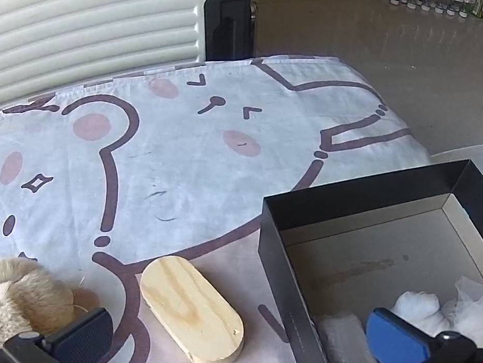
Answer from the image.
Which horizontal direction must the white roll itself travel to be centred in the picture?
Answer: left
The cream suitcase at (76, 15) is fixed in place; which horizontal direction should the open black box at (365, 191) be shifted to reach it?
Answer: left
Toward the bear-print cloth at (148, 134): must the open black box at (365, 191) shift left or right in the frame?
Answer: left
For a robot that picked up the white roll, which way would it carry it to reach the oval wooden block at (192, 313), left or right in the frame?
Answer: left
